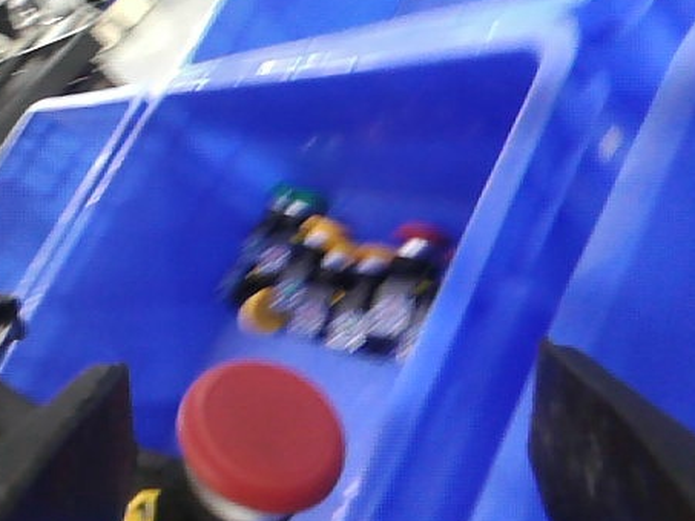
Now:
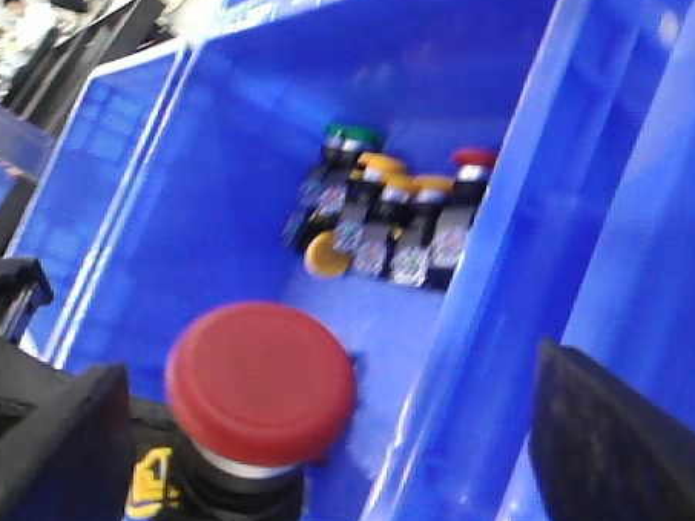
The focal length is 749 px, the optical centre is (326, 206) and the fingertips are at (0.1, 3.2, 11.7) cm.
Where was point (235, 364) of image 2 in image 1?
[238, 410]
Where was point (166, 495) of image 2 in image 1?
out of view
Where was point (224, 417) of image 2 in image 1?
[230, 457]
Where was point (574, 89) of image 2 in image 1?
[529, 190]
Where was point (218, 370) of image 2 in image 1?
[226, 418]
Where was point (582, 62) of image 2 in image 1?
[537, 166]
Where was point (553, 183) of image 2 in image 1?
[506, 270]
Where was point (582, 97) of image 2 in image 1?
[534, 197]
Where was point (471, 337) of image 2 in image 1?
[426, 407]
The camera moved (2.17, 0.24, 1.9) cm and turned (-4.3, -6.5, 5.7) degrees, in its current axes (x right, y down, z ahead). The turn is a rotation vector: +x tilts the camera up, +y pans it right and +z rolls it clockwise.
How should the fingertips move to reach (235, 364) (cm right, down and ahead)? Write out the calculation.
In image 1: (238, 410)
Lens distortion: small
With the camera's turn undone = (238, 410) rotated by (4.3, 6.5, -5.7) degrees = (341, 353)
Shift in x = 341 - 235 = 106 px
Pixels from centre = 341 - 326 = 15 px
Depth = (focal length * move right - pixels from centre * move ahead) / shift = (749 * 2.17 - 15 * 1.9) / 106 = (1625.33 - 28.5) / 106 = 1596.83 / 106 = 15.1 cm
Right of the camera = (x - centre x) * depth / focal length = (235 - 326) * 15.1 / 749 = -1.8 cm
Down from the camera = (y - centre y) * depth / focal length = (364 - 206) * 15.1 / 749 = 3.2 cm
From the fingertips = (right, down, depth) - fingertips = (-1.8, 3.2, 15.1) - (0.1, 3.2, 11.7) = (-1.9, 0.0, 3.4) cm
Is that point where the fingertips would close? no
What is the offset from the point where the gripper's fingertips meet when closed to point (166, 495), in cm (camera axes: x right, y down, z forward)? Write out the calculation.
In image 1: out of view, so can't triangulate
Depth ~ 16.0 cm
Right of the camera = (x - centre x) * depth / focal length = (166 - 326) * 16.0 / 749 = -3.4 cm
Down from the camera = (y - centre y) * depth / focal length = (495 - 206) * 16.0 / 749 = 6.2 cm
From the fingertips = (right, down, depth) - fingertips = (-3.4, 6.2, 16.0) - (0.1, 3.2, 11.7) = (-3.5, 3.0, 4.3) cm
Is that point where the fingertips would close? no
